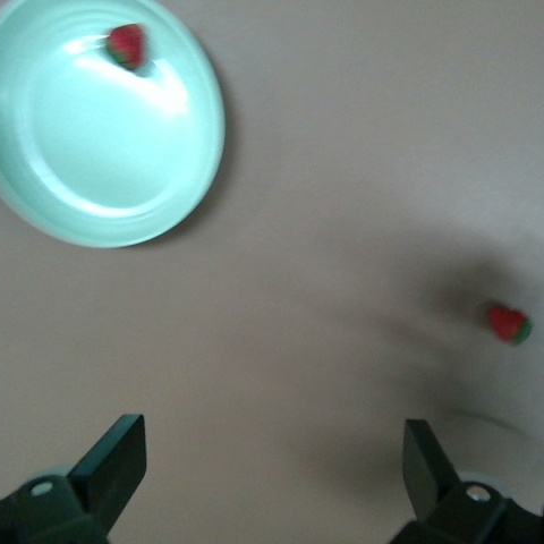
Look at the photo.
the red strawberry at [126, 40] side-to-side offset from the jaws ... 123 mm left
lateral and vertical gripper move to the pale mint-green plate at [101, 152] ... 160 mm left; 149 mm up
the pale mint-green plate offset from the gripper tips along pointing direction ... 218 mm
